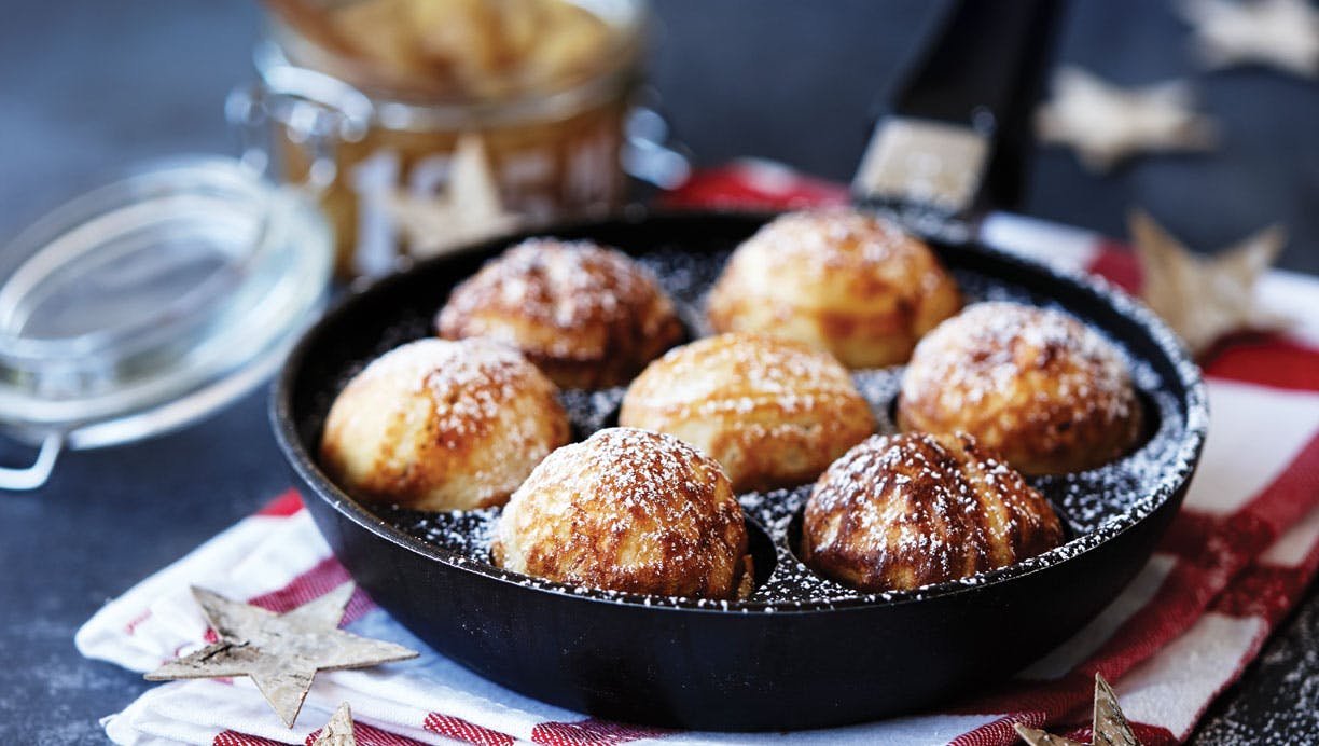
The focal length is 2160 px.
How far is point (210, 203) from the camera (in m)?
0.637
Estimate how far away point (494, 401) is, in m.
0.485
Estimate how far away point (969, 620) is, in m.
0.430
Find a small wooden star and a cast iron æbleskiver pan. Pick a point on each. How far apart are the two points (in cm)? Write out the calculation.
Small wooden star: at (278, 648), depth ≈ 47.3 cm
Cast iron æbleskiver pan: at (787, 622), depth ≈ 42.0 cm
Offset in the image plane ≈ 10.9 cm
Depth offset = 47.3 − 42.0 = 5.3 cm
Total distance = √(offset in the image plane² + depth offset²) = √(10.9² + 5.3²) = 12.1 cm
